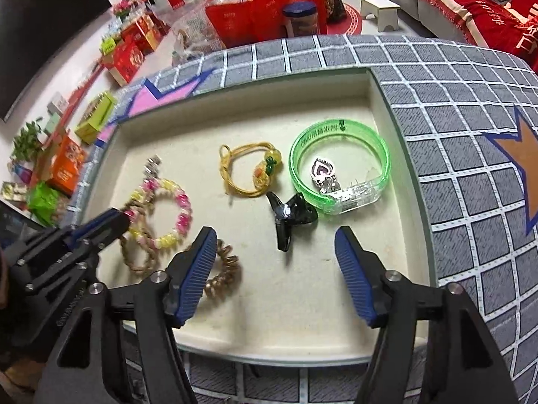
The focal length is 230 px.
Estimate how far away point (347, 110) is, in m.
0.20
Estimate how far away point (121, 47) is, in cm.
154.6
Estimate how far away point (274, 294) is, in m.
0.14
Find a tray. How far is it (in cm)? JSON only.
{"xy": [318, 292], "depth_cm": 13.0}
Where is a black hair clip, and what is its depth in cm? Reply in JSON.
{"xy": [290, 217], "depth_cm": 14.2}
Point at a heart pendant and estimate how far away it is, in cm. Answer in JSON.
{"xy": [324, 174], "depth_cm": 16.4}
